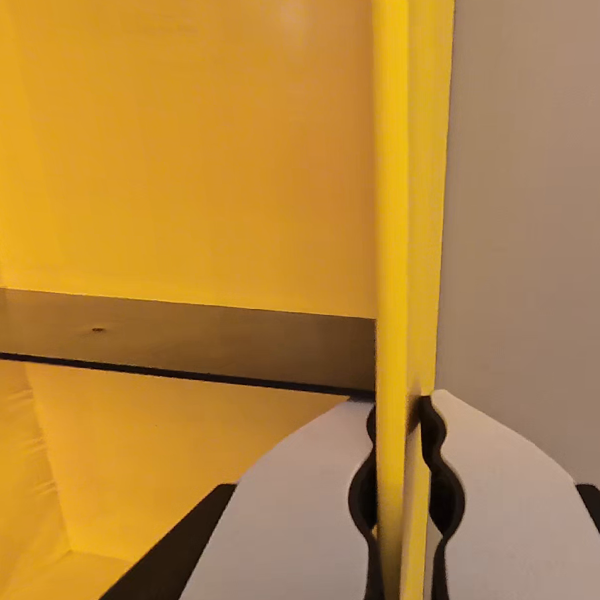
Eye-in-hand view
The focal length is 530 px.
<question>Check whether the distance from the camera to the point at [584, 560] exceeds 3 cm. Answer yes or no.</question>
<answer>yes</answer>
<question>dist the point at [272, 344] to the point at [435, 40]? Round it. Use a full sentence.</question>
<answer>As the crow flies, the point at [272, 344] to the point at [435, 40] is 9 cm.</answer>
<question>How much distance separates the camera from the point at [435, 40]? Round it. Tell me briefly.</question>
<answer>The depth at the point at [435, 40] is 13 cm.</answer>
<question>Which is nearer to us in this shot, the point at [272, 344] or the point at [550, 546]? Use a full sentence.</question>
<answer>Between the point at [272, 344] and the point at [550, 546], the lens is nearest to the point at [550, 546].</answer>
